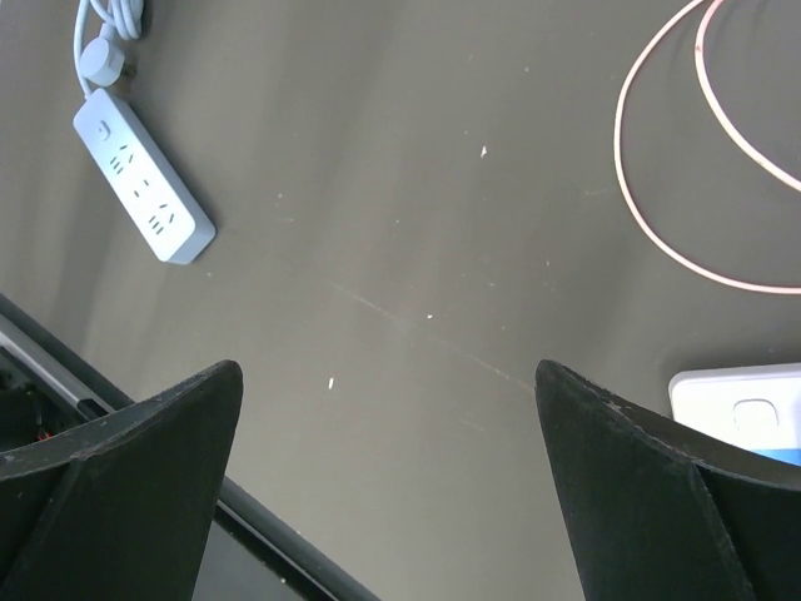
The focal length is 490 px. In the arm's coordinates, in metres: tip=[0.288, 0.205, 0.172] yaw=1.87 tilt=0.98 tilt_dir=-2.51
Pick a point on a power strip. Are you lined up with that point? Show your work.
Power strip: pixel (170, 219)
Spot straight below the gripper: (507, 347)
Error right in the image: about -0.252 m
Error up in the image: about 0.092 m
Image right, in the arm's axes = (cos(yaw), sin(yaw)) = (cos(1.87), sin(1.87)) = (-0.295, 0.956)
Image up, in the arm's axes = (-sin(yaw), cos(yaw)) = (-0.956, -0.295)
Move = error right * image right + error up * image up = -0.252 * (-0.295, 0.956) + 0.092 * (-0.956, -0.295) = (-0.014, -0.268) m
New position = tip + move = (0.288, 0.205) + (-0.014, -0.268) = (0.274, -0.063) m
Length of the move = sqrt((-0.014)^2 + (-0.268)^2) = 0.268 m
Lined up (within 0.02 m)? 0.268 >= 0.02, so no
